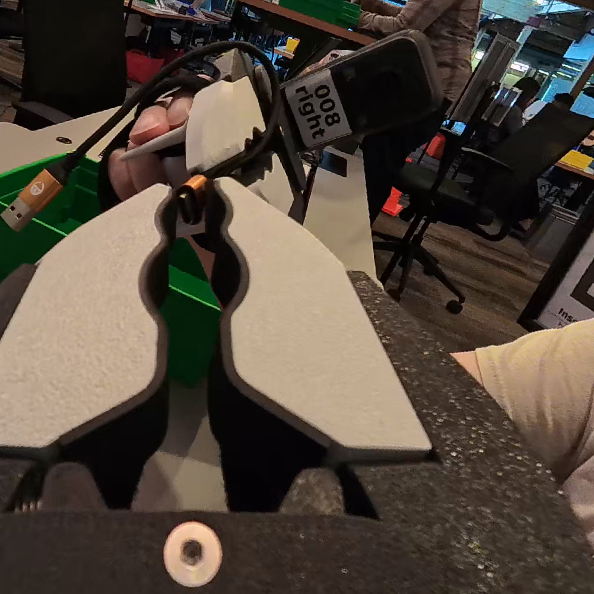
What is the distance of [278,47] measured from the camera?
2.957 meters

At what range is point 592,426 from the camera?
0.438m

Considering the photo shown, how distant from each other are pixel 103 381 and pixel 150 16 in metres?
4.695

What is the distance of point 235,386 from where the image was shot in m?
0.074

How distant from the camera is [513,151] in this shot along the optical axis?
2491mm

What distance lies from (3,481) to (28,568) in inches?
0.52

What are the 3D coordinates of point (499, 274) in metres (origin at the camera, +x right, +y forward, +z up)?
(1.283, 3.540, 0.195)

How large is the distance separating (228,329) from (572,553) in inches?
1.95

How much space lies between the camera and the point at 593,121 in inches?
88.70

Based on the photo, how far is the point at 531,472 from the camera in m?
0.073

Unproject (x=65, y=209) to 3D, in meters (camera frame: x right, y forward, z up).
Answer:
(-0.310, 0.582, 0.115)

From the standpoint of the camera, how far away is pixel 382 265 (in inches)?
110.76

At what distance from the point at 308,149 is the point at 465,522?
0.811ft

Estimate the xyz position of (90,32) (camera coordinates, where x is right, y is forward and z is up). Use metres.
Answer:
(-0.676, 1.360, 0.871)

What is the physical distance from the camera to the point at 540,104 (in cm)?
520.0

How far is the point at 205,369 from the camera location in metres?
0.452

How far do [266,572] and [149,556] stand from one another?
0.039 feet
